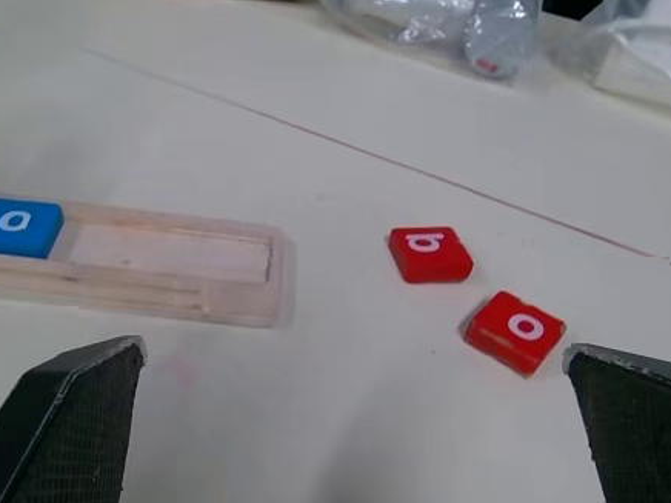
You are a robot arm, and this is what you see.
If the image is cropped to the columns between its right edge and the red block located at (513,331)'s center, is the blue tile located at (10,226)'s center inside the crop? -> no
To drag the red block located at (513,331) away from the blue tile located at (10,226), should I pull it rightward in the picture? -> yes
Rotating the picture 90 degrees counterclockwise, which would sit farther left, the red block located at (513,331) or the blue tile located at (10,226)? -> the blue tile
